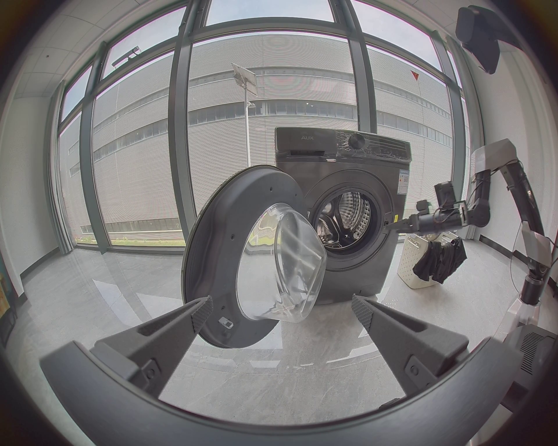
What distance separates the spot at [162, 264] from the camera? Reply in plain English. -> Depth: 114.6 cm.
Tell me the distance between the camera and the spot at [332, 115]. Reply in plain English. -> I'd say 100.3 cm.
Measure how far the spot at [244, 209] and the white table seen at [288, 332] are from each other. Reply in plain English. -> I don't see any white table in this image.
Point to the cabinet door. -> I can't spot any cabinet door.
Give the pixel coordinates of an open door. -> [233, 244]
